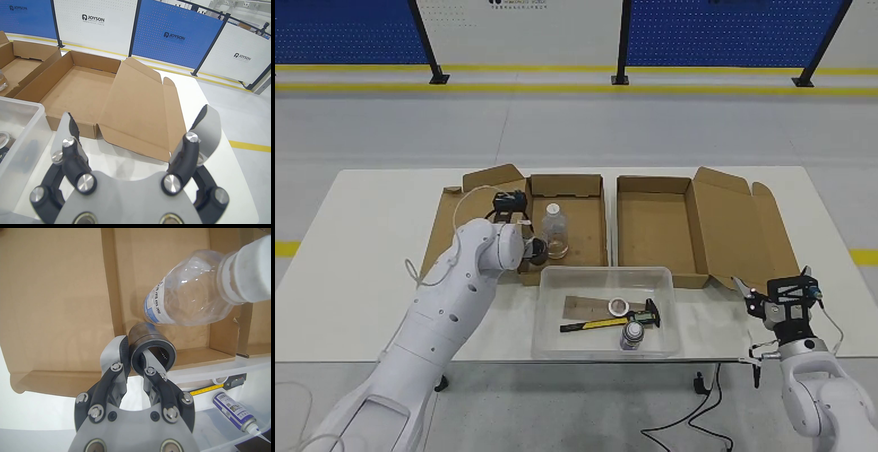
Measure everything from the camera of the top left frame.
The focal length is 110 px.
Q1. Pick the farther one: the table located at <185, 86> or the spot at pixel <11, 157>.
A1. I'd go with the table located at <185, 86>.

Q2. How far would I have to move to get from the spot at pixel <73, 167> to the table located at <185, 86> in a straight line? No need to be exact.
A2. 576 millimetres or so.

Q3. I'd like the distance from the camera to the spot at pixel <73, 167>. No need to be exact.
A3. Approximately 68 millimetres.

Q4. Is the spot at pixel <105, 79> or the spot at pixel <81, 33> the nearer one?
A4. Pretty sure it's the spot at pixel <105, 79>.

Q5. Guess how far the spot at pixel <117, 52> is from the lens. No need to be exact.
A5. About 2309 millimetres.

Q6. Hey, which is nearer the camera, the spot at pixel <250, 78> or the spot at pixel <230, 165>?
A6. It's the spot at pixel <230, 165>.

Q7. Compute the norm of the vector from the spot at pixel <105, 79> to the spot at pixel <117, 52>. No need to be exact.
A7. Estimated: 2184 millimetres.

Q8. What's the distance between the spot at pixel <230, 165> and the spot at pixel <11, 157>? No need to be exact.
A8. Around 495 millimetres.

